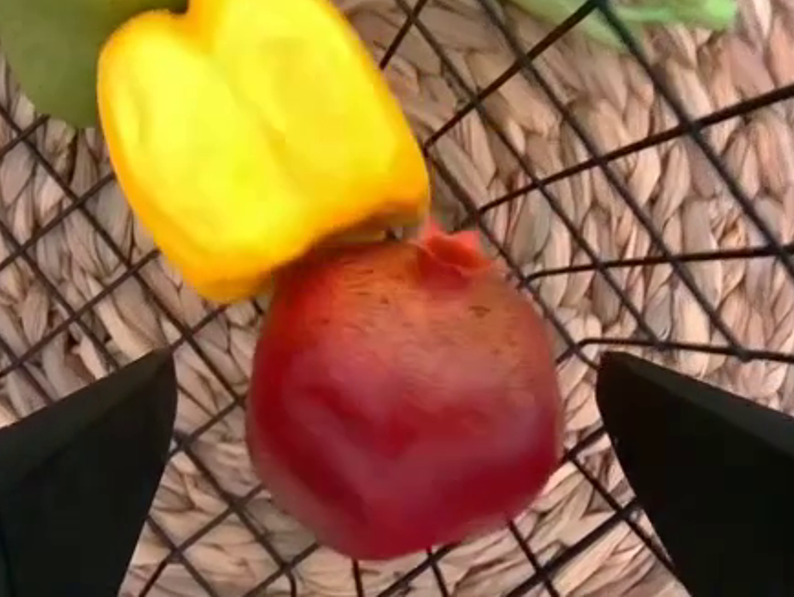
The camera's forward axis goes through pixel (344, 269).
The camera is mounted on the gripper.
How is the yellow pepper positioned relative to the gripper's fingertips? Answer with x, y, z in mm, where the camera axes are x right, y down, z forward. -> (-28, -50, 7)
